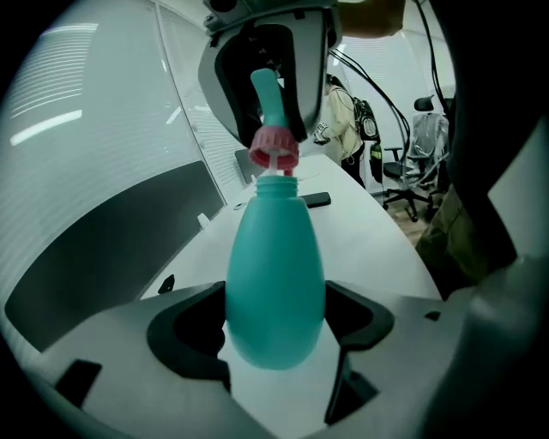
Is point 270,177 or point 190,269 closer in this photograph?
point 270,177

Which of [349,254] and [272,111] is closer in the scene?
[272,111]

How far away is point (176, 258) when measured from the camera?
343mm

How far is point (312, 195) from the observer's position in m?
0.404

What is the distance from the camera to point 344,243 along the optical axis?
0.213 m

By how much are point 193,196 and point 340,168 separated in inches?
27.61

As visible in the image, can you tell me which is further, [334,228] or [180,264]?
[180,264]

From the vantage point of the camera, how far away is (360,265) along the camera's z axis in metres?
0.165

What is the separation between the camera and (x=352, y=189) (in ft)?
1.235

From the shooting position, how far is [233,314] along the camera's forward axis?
6.1 cm

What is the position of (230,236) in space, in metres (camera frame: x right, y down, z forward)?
(-0.131, 0.051, 0.365)

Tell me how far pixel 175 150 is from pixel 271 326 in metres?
0.628

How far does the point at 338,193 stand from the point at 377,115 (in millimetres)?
2117

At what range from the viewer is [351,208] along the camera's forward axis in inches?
11.50

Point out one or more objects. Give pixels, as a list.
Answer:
- pink collar [274, 147]

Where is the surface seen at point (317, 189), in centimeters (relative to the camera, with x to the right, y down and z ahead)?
(15.6, -10.6, 45.4)

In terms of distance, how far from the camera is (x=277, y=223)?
6.1 cm

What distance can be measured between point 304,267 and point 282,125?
0.075m
